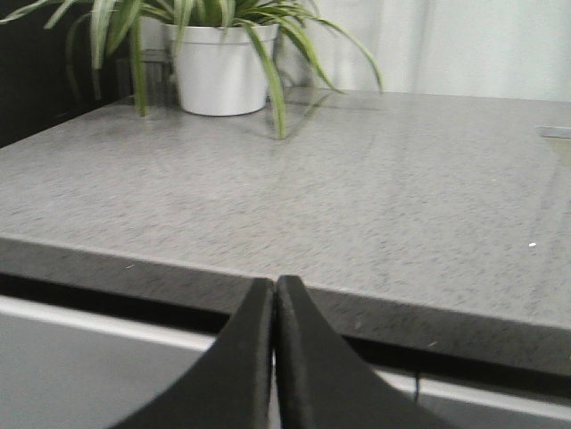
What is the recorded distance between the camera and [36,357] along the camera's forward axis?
40.5 centimetres

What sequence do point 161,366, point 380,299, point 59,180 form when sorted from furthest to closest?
point 59,180 → point 161,366 → point 380,299

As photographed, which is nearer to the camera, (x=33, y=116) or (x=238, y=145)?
(x=238, y=145)

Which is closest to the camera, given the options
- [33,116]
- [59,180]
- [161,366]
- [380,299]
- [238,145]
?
[380,299]

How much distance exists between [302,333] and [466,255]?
29.2 cm

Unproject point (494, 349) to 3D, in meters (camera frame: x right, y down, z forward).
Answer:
(0.144, 0.101, 0.290)

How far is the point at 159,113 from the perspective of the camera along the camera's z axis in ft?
2.32

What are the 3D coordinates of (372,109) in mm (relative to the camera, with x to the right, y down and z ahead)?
(164, -142, 734)

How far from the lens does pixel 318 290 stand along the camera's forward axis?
1.006ft

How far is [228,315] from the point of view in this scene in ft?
1.15

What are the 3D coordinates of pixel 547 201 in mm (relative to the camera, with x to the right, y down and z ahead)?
(261, 6, 424)

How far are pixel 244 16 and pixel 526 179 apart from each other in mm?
428

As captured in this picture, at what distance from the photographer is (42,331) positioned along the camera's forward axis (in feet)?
1.27

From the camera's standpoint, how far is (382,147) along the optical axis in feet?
1.85

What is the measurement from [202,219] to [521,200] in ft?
0.99

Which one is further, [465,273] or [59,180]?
[59,180]

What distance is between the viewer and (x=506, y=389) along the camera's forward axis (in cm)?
30.4

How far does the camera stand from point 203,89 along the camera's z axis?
675 millimetres

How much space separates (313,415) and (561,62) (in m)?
0.89

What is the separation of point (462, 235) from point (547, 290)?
78mm

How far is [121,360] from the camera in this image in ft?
1.24

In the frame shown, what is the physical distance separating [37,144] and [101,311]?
290mm

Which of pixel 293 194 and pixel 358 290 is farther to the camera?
pixel 293 194
